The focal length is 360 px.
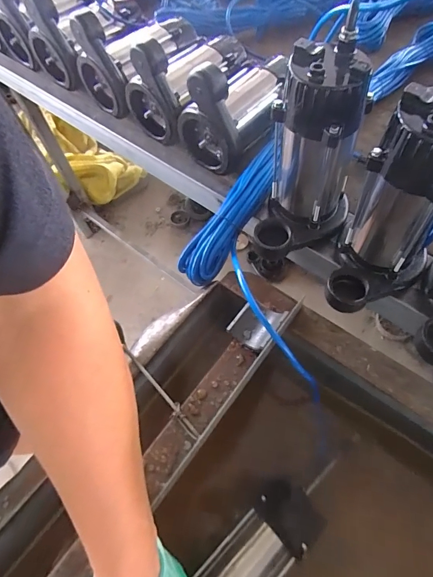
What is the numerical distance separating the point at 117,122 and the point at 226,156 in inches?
10.71

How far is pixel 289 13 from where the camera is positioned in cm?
80.8

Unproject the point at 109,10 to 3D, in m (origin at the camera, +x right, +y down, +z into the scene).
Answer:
(-0.215, -0.570, 0.744)

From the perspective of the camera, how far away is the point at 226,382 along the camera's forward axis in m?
0.441

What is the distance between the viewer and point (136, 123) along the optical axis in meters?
0.702

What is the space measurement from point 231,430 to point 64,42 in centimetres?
77.1

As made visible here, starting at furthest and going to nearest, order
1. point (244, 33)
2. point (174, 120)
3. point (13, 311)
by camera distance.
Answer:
point (244, 33) > point (174, 120) > point (13, 311)

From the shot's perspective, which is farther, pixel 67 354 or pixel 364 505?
pixel 364 505

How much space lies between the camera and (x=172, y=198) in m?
1.627

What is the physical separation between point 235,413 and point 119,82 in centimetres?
61.5

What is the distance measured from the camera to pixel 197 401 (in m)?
0.436

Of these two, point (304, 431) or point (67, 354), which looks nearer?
point (67, 354)

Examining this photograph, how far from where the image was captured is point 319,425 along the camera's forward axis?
0.570m

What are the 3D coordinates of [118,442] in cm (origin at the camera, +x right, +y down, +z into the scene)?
(-6.7, 10.7, 26.0)

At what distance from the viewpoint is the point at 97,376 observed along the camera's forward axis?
24.7cm

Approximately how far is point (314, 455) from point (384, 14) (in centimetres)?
87.3

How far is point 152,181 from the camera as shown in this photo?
1618 mm

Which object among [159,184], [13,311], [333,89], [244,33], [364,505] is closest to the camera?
[13,311]

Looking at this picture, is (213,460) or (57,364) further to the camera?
(213,460)

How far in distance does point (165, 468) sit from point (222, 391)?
4.01 inches

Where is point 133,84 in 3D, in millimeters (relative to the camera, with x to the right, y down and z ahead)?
(-136, -340, 605)

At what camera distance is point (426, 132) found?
301 mm

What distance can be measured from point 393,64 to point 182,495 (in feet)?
2.762
